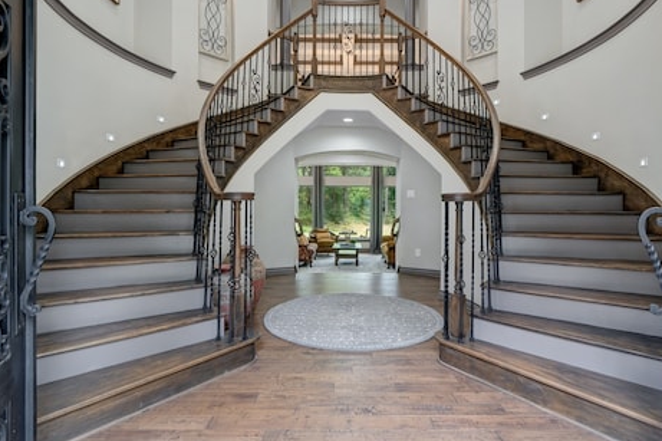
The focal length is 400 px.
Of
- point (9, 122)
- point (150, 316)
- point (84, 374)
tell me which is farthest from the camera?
point (150, 316)

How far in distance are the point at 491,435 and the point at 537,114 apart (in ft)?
12.9

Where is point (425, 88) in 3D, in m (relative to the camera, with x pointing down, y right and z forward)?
(-2.00, 1.45, 5.88)

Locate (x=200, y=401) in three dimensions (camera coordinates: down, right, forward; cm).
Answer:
(99, -71, 226)

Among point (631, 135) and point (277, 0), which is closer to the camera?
point (631, 135)

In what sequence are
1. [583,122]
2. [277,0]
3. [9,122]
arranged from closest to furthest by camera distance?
[9,122] < [583,122] < [277,0]

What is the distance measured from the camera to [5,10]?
3.85 ft

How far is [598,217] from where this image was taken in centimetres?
312

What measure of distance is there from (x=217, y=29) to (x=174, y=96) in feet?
4.50

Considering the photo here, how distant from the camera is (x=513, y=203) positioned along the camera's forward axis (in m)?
3.44

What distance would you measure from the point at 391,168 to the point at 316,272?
538 cm

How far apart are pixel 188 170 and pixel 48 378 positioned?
2.40m

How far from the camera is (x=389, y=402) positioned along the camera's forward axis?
2.21 m

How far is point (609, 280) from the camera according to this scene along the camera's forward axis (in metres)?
2.47

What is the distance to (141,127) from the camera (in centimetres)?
457

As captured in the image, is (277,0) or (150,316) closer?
(150,316)

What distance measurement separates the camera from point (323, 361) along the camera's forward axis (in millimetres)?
2825

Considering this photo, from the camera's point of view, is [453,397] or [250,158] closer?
[453,397]

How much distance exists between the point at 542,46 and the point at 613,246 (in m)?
3.15

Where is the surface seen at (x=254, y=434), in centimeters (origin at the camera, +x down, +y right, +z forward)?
(101, -36, 195)

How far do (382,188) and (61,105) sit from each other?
28.5 feet

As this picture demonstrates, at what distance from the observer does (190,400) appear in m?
2.27

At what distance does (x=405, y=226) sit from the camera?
644 cm
